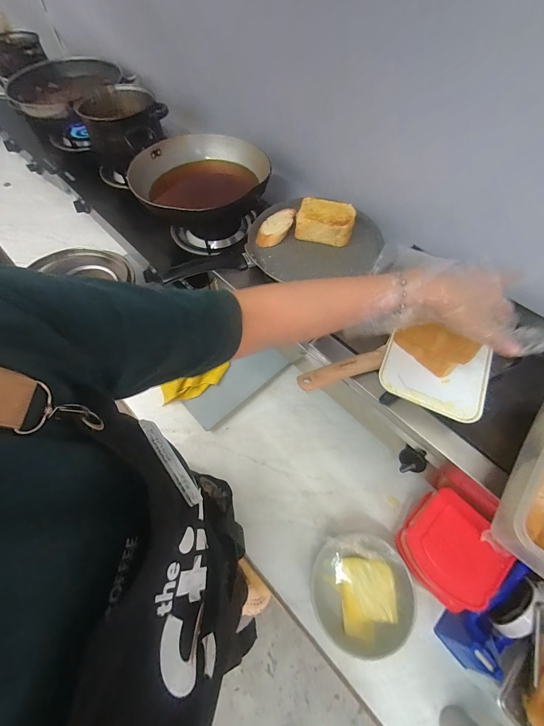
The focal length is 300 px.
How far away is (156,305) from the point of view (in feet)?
0.79

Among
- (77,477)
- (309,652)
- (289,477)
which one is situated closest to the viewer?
(77,477)

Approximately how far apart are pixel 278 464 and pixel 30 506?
1.572 feet

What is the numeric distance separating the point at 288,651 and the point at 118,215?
1558mm

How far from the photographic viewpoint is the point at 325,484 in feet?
1.88

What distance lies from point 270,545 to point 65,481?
44.8 cm

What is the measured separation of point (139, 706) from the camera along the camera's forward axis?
172mm

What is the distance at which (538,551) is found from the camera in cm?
30.8

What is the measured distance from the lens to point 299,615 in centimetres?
47.5

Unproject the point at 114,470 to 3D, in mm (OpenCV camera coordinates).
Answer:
(-100, 68, 192)

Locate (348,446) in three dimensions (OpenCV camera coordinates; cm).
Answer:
(15.3, 16.7, 60.3)

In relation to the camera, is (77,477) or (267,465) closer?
(77,477)

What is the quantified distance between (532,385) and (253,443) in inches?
21.25

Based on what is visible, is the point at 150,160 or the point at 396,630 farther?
the point at 150,160

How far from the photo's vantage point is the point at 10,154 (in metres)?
1.03

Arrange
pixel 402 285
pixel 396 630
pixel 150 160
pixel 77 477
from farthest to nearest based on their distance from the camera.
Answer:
1. pixel 150 160
2. pixel 396 630
3. pixel 402 285
4. pixel 77 477

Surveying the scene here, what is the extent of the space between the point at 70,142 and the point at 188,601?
1.30 meters

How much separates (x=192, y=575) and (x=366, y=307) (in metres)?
0.29

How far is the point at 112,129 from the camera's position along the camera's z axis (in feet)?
2.58

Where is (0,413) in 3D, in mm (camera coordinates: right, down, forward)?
(-135, 25, 150)

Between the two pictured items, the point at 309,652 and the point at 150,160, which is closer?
the point at 150,160

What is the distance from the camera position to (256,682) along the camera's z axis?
3.067ft

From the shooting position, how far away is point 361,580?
48.4cm
